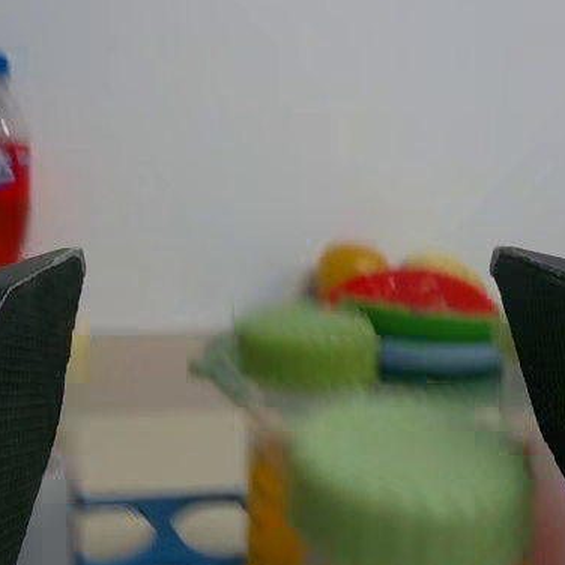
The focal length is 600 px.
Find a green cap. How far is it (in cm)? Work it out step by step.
Pixel: (400, 489)
Edges: (289, 485), (529, 485)
Span in pixels = 529 - 289 = 240 px
Real span: about 3.4 cm
Depth = focal length * real span / span in pixels = 600 * 3.4 / 240 = 8.5 cm
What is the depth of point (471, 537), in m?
0.074
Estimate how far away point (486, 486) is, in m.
0.079
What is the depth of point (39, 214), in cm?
52.9
